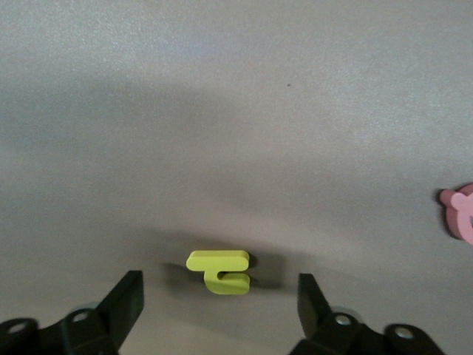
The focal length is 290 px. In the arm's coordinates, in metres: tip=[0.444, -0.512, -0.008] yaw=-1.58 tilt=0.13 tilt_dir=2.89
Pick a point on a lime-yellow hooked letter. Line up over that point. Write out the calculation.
Lime-yellow hooked letter: pixel (219, 271)
Where the gripper would land: (220, 289)
Offset right in the picture ≈ 0.001 m
Offset up in the picture ≈ 0.014 m
Picture right, in the arm's axes = (cos(yaw), sin(yaw)) = (cos(-1.58), sin(-1.58)) = (-0.009, -1.000)
Picture up, in the arm's axes = (-sin(yaw), cos(yaw)) = (1.000, -0.009)
Move = offset right × picture right + offset up × picture up = 0.001 × (-0.009, -1.000) + 0.014 × (1.000, -0.009) = (0.014, -0.001) m
Target = tip + move = (0.444, -0.512) + (0.014, -0.001) = (0.458, -0.513) m
Length of the move = √(0.014² + (-0.001)²) = 0.014 m
Lined up to begin with (within 0.02 m)? 0.014 < 0.02, so yes
